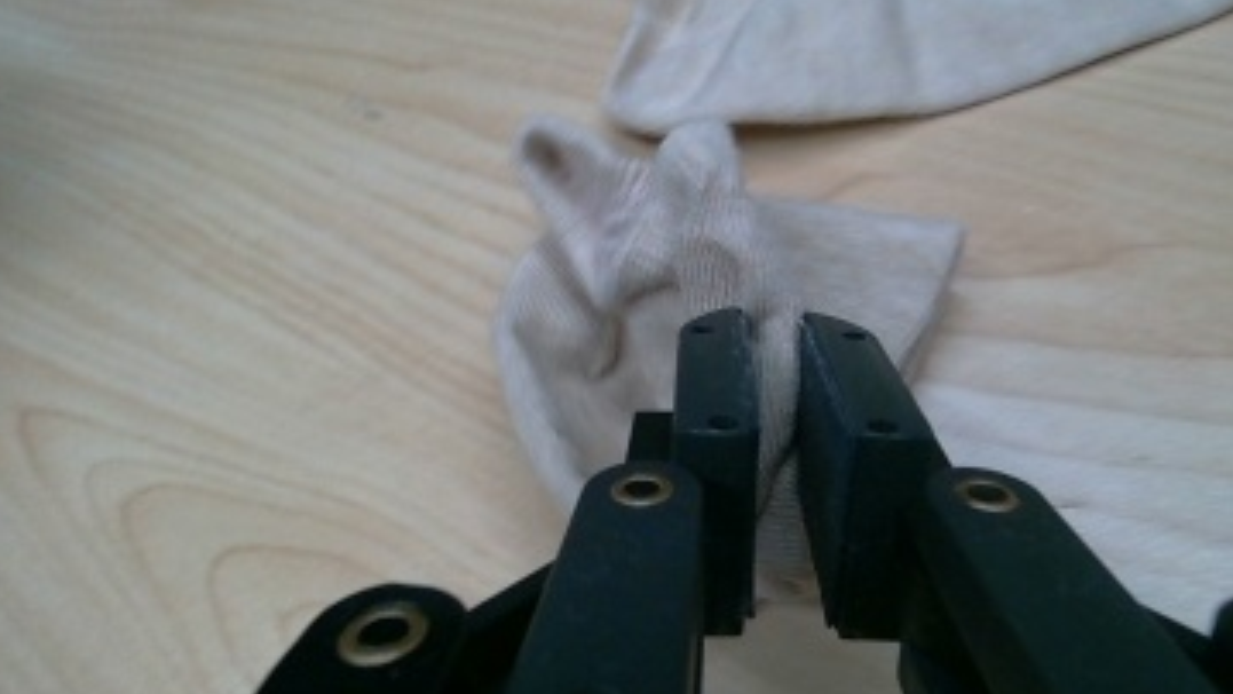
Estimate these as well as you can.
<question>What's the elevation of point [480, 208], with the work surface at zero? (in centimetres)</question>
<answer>0.0</answer>
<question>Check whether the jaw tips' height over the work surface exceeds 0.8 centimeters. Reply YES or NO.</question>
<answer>YES</answer>
